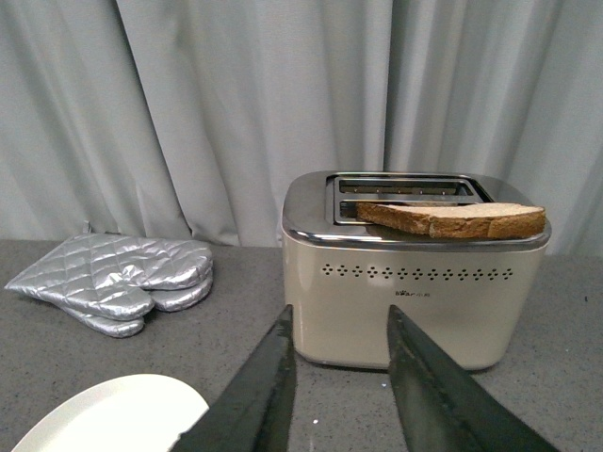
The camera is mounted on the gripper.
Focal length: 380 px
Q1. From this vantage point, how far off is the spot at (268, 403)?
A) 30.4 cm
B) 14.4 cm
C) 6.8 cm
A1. C

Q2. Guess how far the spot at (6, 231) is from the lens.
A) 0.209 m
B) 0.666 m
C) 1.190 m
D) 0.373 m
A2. B

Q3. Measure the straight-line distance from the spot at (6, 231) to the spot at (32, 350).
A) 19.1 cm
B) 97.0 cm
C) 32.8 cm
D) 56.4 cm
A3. C

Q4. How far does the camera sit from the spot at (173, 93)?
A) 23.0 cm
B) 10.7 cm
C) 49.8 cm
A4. C

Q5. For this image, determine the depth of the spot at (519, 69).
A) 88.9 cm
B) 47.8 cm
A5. B

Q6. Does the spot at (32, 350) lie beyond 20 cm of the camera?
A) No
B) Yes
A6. B

